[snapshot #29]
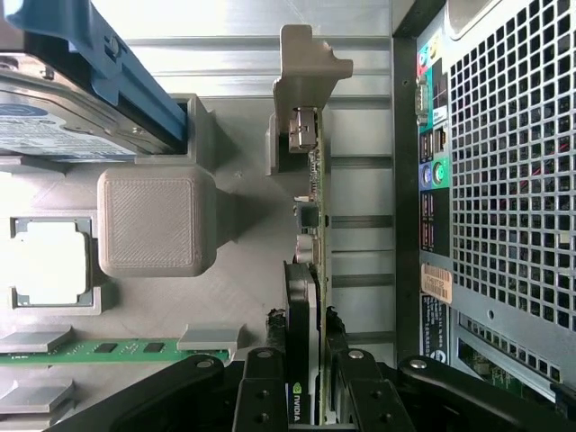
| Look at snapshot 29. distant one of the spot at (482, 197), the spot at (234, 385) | spot at (482, 197) |
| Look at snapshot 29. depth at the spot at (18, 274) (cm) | 21 |
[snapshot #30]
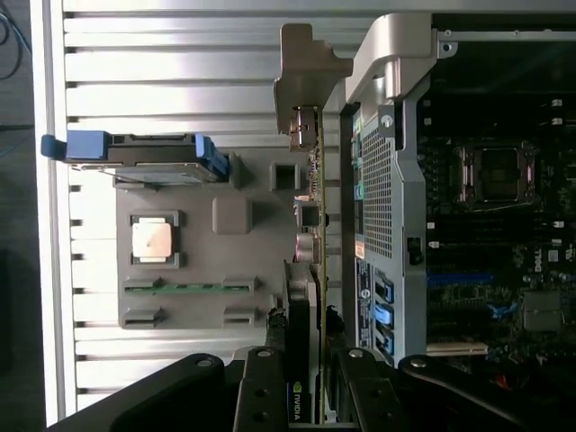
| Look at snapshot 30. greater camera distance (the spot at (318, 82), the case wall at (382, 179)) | case wall at (382, 179) |
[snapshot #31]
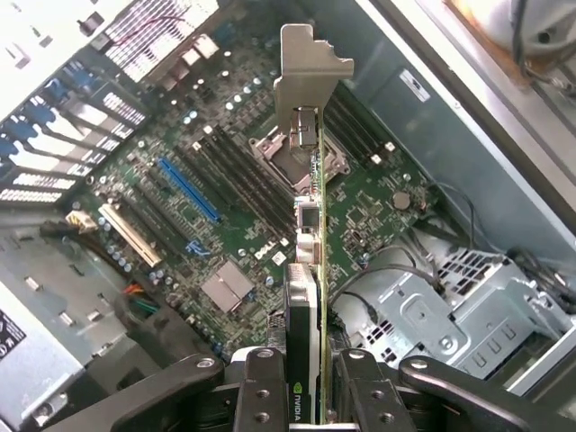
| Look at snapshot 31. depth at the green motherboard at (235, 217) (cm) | 40 |
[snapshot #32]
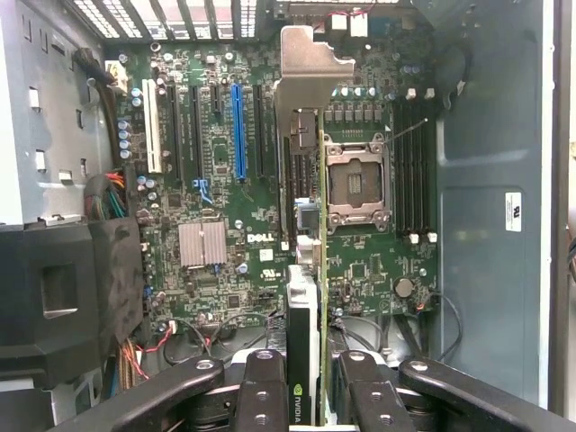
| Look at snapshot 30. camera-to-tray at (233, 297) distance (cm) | 41 |
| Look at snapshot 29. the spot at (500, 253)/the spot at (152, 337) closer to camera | spot at (500, 253) |
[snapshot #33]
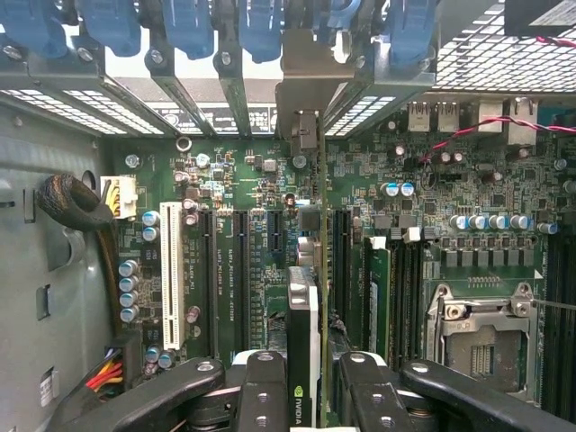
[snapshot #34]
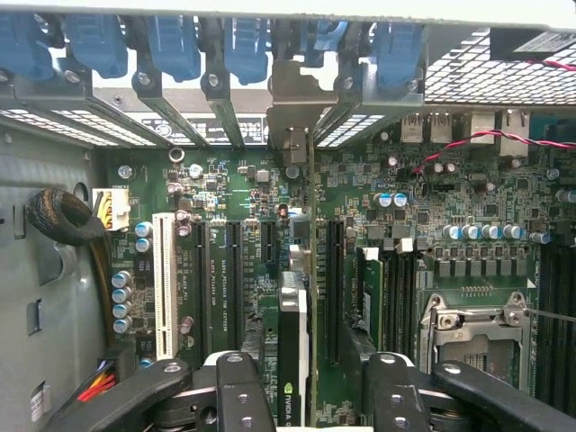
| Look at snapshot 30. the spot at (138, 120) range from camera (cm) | 41 |
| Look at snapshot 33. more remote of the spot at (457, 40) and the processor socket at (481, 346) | processor socket at (481, 346) |
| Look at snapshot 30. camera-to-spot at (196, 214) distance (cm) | 41 |
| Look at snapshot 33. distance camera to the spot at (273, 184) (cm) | 22 |
